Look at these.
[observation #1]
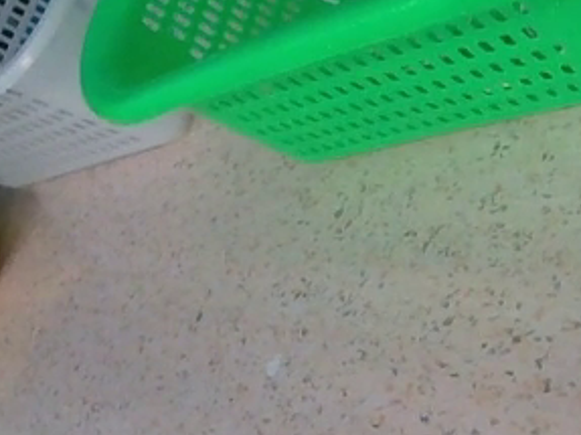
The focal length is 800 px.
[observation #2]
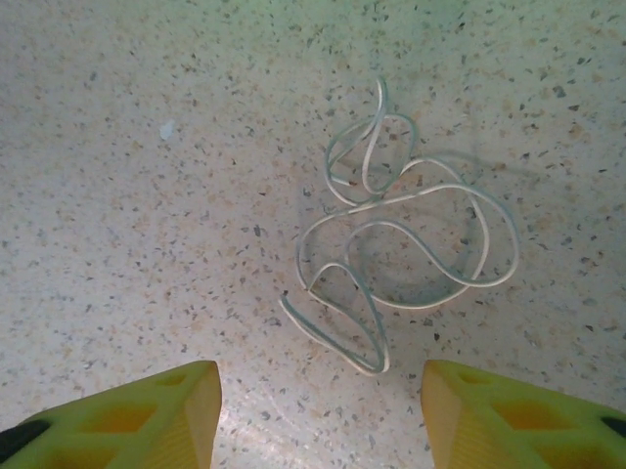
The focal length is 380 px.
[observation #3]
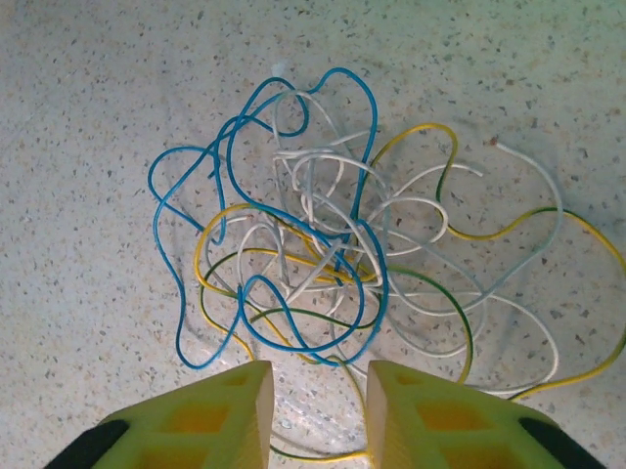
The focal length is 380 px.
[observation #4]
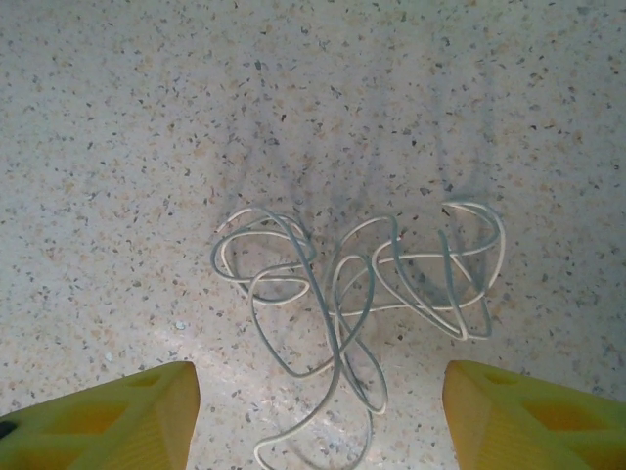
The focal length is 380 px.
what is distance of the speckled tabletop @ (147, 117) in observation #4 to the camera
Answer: 18.9 centimetres.
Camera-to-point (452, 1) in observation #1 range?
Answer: 19.8 centimetres.
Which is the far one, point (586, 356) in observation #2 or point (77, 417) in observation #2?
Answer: Point (586, 356) in observation #2.
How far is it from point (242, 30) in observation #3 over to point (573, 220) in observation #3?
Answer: 18.4 centimetres.
